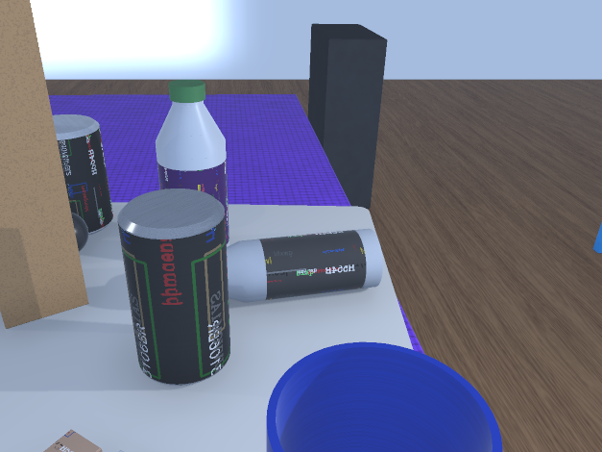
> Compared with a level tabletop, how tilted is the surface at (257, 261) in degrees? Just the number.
41
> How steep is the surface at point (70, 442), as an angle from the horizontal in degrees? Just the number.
0
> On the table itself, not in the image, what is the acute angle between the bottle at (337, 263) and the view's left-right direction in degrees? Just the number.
14
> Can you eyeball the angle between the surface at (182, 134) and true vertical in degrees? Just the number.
28
